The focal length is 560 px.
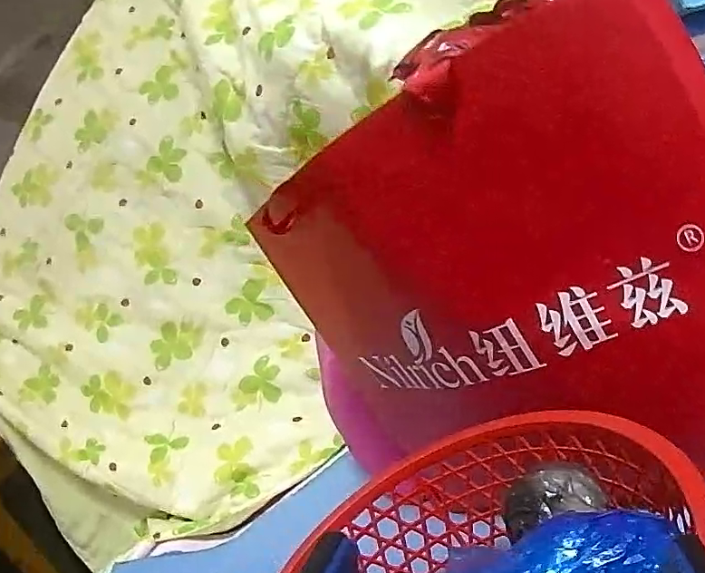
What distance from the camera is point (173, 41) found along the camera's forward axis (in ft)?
3.94

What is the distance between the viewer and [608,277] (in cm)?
26.3

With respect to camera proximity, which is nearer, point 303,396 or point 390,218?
point 390,218

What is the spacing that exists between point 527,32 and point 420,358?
215 mm

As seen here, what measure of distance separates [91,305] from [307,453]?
0.62 m

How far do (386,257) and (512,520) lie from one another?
16.0 centimetres

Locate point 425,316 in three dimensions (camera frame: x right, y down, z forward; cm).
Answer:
(4.3, 1.8, 33.0)

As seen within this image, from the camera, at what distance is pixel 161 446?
3.549ft

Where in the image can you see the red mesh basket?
(387, 541)

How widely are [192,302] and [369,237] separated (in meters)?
0.94

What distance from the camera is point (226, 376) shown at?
1.14 metres

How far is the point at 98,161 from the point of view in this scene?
3.938ft

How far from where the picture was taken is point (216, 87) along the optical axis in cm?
99.3

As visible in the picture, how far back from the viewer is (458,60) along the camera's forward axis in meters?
0.25

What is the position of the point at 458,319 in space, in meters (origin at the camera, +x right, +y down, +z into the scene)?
(0.061, 0.019, 0.316)

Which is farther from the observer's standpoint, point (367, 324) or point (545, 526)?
point (367, 324)

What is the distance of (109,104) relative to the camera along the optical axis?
1.20 m

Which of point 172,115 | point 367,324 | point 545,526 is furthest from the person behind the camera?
point 172,115
